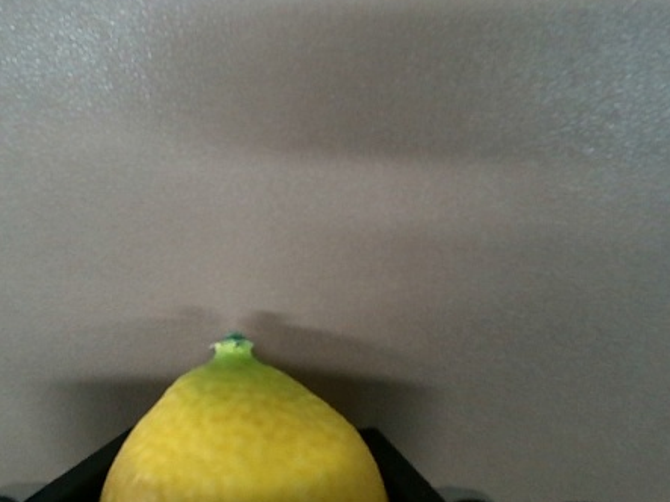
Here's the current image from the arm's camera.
camera range to pixel [221, 407] (mm): 113
line length pixel [430, 3] to pixel [321, 115] (mm): 33
pixel [527, 313] distance to camera (mm): 147
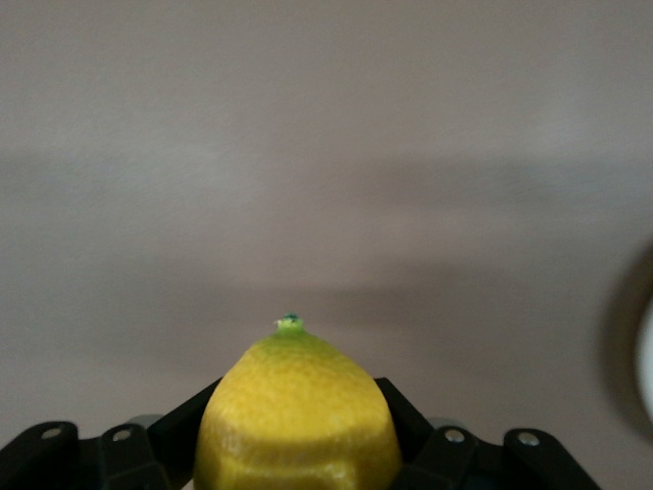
camera range to pixel [273, 164] (mm): 267
line length pixel [418, 267] to pixel [344, 265] (mm): 52
pixel [344, 265] distance to camera (mm): 279
